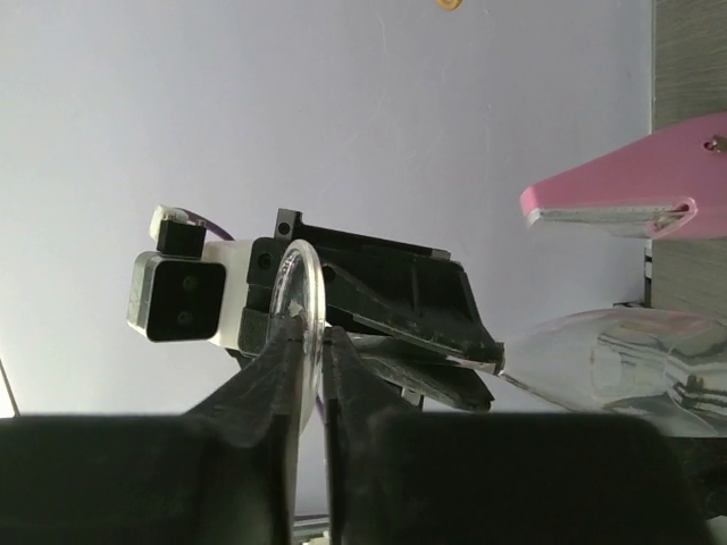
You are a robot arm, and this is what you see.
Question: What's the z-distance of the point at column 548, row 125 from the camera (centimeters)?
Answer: 67.7 centimeters

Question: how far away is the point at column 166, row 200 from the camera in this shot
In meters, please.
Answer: 0.660 meters

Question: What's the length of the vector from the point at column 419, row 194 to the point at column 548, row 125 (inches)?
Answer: 7.6 inches

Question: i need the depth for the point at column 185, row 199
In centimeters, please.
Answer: 66.3 centimeters

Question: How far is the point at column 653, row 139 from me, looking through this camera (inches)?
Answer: 19.2 inches

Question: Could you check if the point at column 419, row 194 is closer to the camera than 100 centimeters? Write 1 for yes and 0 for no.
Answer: 1

